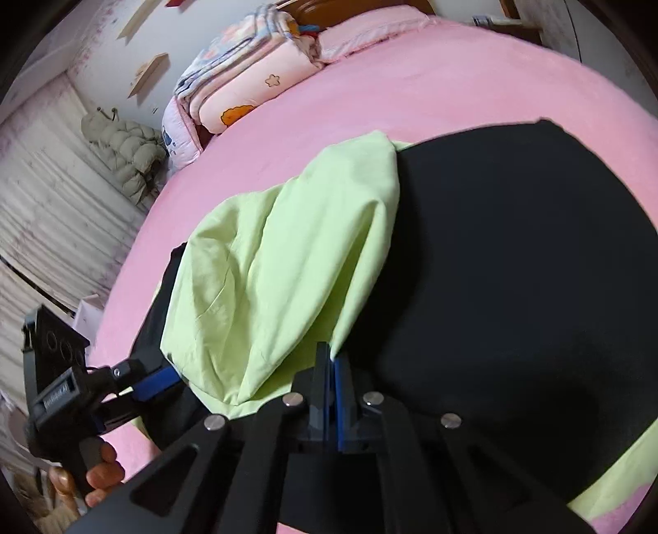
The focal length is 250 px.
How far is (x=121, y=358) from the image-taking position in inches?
14.61

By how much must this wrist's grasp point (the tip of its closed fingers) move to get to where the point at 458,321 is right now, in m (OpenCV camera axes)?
(0.063, -0.017, -0.017)

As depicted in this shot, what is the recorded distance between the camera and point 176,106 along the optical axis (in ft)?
2.755

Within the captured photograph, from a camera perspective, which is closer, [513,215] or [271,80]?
[513,215]

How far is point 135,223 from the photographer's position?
5.273 feet

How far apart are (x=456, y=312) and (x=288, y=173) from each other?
30.4 cm

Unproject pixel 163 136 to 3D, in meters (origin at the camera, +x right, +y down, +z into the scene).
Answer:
(-0.925, -0.814, 0.994)

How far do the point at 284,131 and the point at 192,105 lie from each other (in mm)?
908

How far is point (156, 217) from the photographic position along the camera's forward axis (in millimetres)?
802

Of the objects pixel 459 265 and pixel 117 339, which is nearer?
pixel 459 265

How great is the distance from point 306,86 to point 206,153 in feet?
1.732

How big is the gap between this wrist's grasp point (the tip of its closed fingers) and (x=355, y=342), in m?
0.017

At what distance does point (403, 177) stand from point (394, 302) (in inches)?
4.08

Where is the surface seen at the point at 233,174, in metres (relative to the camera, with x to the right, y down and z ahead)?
(-0.210, -0.237, 0.482)

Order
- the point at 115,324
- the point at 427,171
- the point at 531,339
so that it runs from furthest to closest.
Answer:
the point at 115,324 → the point at 427,171 → the point at 531,339

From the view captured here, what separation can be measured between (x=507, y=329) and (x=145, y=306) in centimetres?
55.0

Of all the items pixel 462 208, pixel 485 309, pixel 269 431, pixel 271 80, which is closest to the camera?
pixel 269 431

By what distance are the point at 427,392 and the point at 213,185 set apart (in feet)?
2.002

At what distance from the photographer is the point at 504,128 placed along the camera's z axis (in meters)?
0.141

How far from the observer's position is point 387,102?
1.017 feet

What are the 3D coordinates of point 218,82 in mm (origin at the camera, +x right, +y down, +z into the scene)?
(-507, -919, 788)

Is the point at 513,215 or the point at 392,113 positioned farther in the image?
the point at 392,113

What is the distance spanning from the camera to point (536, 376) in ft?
0.258

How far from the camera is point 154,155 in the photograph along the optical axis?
1316 millimetres

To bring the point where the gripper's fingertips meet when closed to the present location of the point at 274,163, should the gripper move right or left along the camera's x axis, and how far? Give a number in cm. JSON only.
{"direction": "left", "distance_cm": 9.5}

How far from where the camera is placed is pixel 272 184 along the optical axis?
0.340 meters

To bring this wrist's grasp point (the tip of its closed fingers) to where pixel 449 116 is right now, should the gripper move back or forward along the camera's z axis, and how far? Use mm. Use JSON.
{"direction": "forward", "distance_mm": 89}
